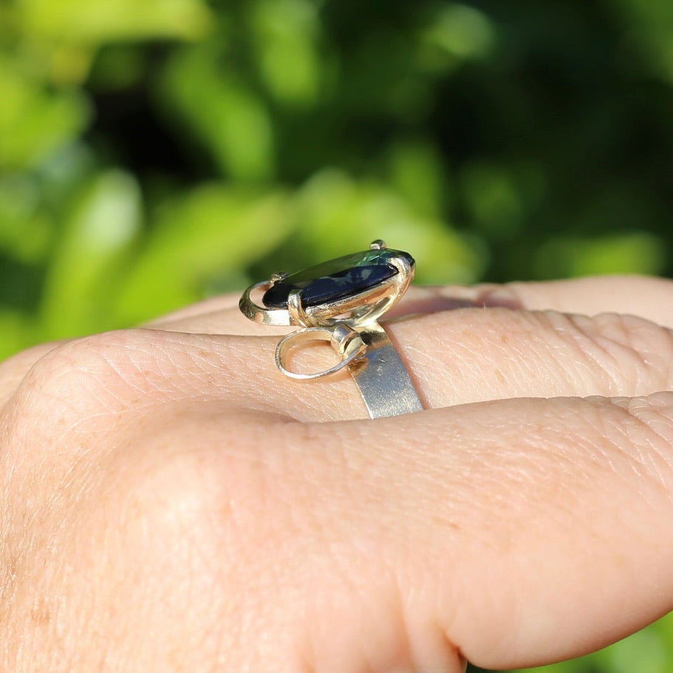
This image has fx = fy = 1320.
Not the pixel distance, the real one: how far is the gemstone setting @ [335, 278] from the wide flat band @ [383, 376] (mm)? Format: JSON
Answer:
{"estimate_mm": 11}
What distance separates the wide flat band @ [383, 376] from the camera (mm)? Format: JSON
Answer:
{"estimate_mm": 117}
